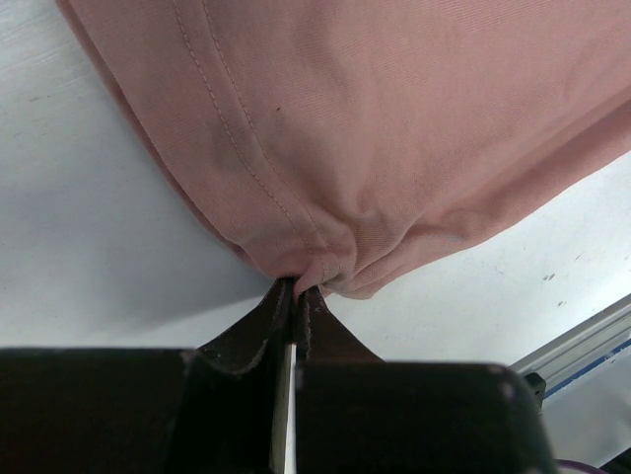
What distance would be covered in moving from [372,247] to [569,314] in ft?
0.696

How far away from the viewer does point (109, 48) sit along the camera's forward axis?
8.8cm

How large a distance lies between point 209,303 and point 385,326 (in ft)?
0.307

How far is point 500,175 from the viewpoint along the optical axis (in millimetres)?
160

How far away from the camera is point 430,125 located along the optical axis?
0.442 feet

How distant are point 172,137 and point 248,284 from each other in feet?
0.207

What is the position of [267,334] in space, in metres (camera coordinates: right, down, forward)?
(-0.011, 0.022, 0.089)

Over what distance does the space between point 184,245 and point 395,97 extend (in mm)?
84

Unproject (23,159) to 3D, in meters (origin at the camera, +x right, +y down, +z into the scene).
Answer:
(-0.073, -0.020, 0.096)

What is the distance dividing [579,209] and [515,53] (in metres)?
0.114

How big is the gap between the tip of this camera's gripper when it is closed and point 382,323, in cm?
6.4

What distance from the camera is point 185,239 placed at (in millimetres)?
126

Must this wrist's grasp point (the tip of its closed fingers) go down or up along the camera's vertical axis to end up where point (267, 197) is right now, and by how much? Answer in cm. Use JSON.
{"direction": "up", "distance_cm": 3.1}

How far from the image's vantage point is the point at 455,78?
0.129 meters

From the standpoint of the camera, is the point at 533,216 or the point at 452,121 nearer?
the point at 452,121

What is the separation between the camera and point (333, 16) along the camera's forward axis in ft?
0.333

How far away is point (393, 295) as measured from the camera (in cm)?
18.5

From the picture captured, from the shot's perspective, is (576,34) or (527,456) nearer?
(527,456)

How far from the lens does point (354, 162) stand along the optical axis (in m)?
0.128

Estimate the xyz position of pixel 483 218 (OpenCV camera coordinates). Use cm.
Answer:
(7.1, -0.9, 16.2)

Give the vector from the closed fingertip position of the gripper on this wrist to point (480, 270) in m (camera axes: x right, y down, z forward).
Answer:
(0.093, -0.002, 0.051)

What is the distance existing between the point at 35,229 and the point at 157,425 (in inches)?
4.01

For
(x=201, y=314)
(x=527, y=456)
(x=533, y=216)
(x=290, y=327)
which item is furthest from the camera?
(x=533, y=216)

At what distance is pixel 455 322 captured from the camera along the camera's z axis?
0.722ft

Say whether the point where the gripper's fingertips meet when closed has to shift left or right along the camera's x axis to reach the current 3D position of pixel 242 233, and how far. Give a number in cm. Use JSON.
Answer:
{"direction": "left", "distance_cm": 1.8}

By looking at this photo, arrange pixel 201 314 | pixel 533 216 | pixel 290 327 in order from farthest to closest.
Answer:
pixel 533 216 > pixel 201 314 > pixel 290 327
